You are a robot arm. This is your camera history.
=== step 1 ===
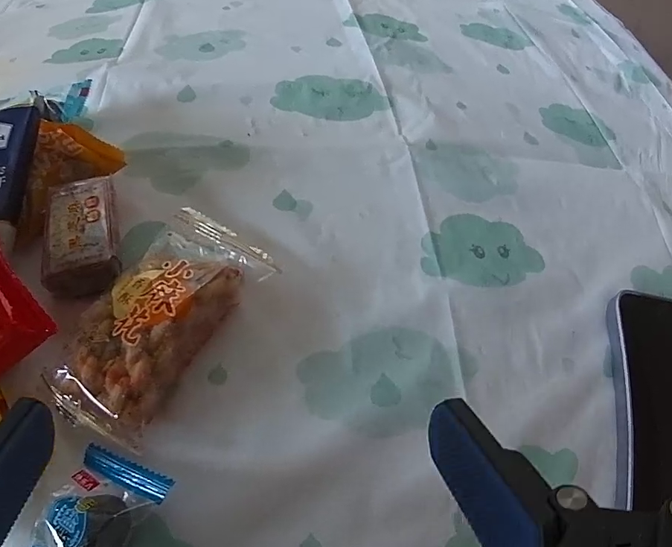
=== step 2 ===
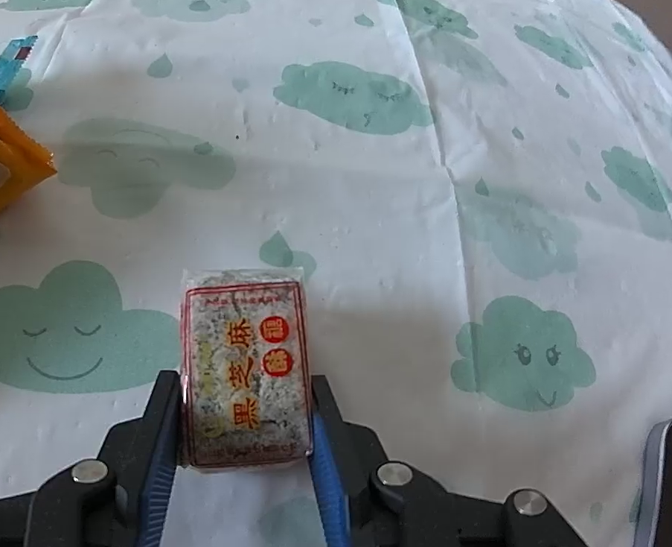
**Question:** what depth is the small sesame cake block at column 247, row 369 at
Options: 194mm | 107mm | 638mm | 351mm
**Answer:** 107mm

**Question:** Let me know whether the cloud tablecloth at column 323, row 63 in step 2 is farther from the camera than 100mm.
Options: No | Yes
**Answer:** Yes

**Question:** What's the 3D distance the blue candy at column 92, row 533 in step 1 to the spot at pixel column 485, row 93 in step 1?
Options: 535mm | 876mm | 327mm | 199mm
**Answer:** 327mm

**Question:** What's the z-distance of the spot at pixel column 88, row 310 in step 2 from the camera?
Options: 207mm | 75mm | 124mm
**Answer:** 124mm

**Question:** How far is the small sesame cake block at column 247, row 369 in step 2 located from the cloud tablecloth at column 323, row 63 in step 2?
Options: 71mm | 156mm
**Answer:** 156mm

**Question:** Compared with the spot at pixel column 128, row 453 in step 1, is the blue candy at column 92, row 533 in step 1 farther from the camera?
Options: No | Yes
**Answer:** No

